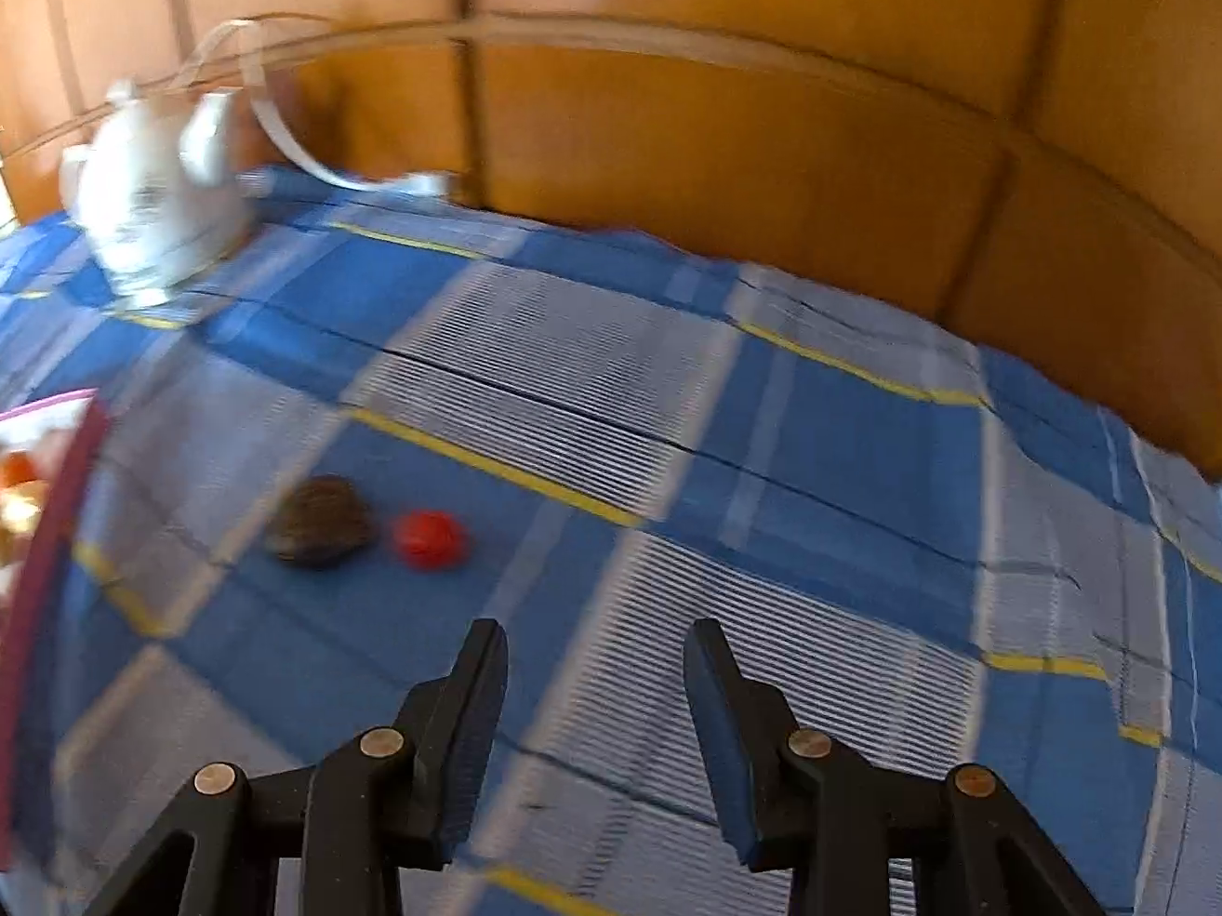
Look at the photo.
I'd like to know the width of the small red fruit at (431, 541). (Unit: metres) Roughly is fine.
0.03 m
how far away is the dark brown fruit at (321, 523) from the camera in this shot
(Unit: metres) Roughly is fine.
Roughly 0.22 m from the viewpoint.
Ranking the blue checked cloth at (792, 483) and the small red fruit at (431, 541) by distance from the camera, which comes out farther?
It would be the blue checked cloth.
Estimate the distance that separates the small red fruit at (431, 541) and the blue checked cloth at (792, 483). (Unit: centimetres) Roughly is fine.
About 17 cm, straight-line.
